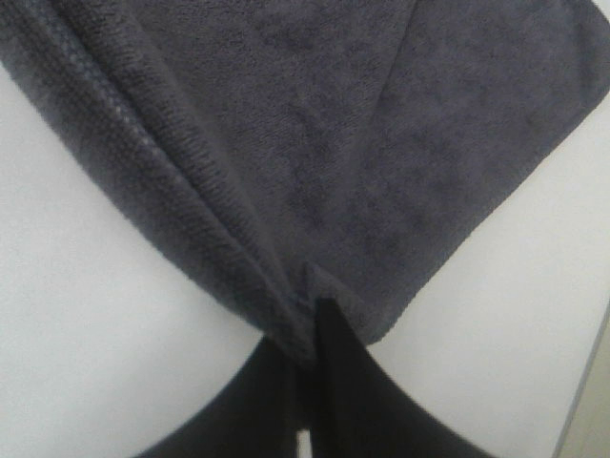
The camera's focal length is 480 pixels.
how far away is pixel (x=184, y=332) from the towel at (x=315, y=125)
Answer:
3.2 in
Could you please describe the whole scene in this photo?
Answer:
A dark fabric item with a soft, fuzzy texture lies on a plain white surface, with one edge raised into a long fold. The dark tips of a gripper are at the bottom of the view, right by a corner of the fabric. A strip of a different, duller surface is visible along the lower right edge.
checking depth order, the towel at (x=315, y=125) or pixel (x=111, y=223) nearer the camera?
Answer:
pixel (x=111, y=223)
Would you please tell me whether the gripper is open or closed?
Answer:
It looks closed, or nearly so.
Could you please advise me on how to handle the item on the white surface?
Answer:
Pinch it firmly by a corner or edge and lift it slowly, since it is soft and will bend and fold.
